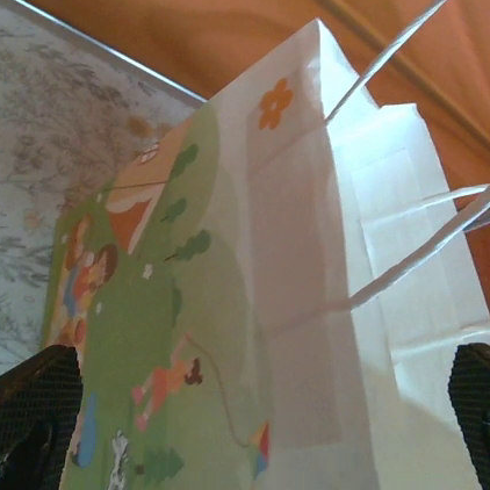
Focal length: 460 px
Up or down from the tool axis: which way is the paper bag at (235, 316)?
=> down
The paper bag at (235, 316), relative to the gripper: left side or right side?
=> left
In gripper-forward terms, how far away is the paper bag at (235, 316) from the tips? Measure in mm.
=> ~81 millimeters
